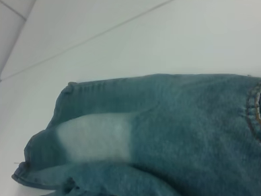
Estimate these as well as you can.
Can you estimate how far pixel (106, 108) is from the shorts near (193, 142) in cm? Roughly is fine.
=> About 18 centimeters.
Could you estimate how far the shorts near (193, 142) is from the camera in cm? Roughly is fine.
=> About 33 centimeters.
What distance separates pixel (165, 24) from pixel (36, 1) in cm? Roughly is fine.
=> About 64 centimeters.
